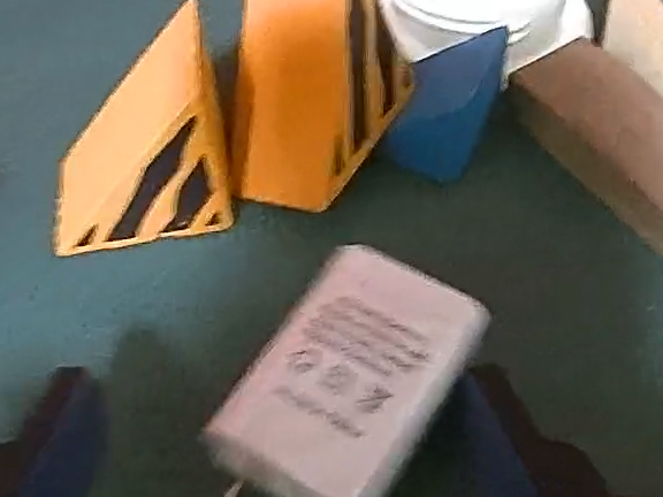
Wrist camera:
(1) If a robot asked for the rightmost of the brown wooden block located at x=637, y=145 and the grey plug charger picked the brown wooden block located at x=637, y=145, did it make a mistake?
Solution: no
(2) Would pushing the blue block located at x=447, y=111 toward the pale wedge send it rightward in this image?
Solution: yes
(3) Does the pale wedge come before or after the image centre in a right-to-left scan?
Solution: before
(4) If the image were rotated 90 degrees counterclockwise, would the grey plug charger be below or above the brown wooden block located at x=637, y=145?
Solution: below
